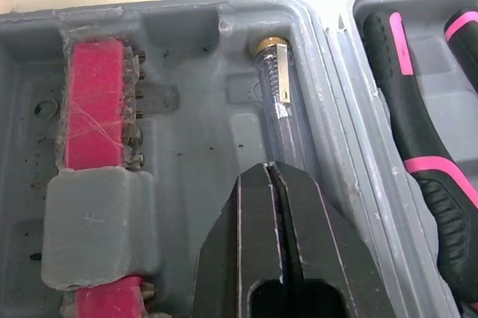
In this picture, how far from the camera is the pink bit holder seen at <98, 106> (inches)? I'd estimate 4.3 inches.
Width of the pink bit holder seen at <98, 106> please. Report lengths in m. Just about 0.017 metres.
